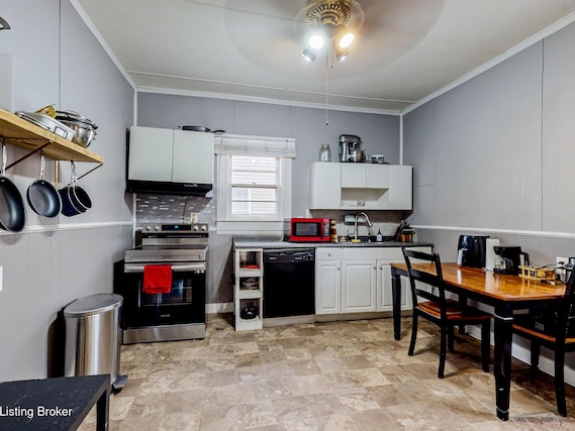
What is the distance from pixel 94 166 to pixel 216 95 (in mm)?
1983

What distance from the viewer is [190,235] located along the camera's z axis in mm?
3460

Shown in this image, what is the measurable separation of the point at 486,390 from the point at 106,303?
2.92m

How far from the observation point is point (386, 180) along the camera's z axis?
13.3 feet

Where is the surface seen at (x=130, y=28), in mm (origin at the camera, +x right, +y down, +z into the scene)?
(-1374, -1637, 2455)

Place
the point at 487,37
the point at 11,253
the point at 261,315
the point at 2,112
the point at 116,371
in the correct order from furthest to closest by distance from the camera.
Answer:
the point at 261,315 → the point at 487,37 → the point at 116,371 → the point at 11,253 → the point at 2,112

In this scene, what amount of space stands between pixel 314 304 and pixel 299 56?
2773 millimetres

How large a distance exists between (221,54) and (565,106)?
3.04m

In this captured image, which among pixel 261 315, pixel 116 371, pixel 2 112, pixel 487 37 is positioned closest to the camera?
pixel 2 112

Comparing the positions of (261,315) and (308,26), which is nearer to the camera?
(308,26)

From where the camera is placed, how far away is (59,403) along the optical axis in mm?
1100

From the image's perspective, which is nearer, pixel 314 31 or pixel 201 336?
pixel 314 31

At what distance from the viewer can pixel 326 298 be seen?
11.5 feet

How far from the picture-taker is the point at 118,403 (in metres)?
1.97

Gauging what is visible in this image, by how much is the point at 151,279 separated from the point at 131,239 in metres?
0.98

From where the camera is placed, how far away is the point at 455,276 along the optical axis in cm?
242

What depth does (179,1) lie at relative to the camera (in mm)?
2137

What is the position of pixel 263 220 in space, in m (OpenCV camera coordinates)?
(-0.34, 0.07, 3.91)

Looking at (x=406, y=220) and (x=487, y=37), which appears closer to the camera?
(x=487, y=37)

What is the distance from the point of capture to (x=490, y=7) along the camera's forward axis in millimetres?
2197

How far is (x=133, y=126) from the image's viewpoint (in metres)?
3.24

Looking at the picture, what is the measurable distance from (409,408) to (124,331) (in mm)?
2654

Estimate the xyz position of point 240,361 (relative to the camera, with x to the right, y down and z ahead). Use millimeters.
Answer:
(-431, 1325, 2552)
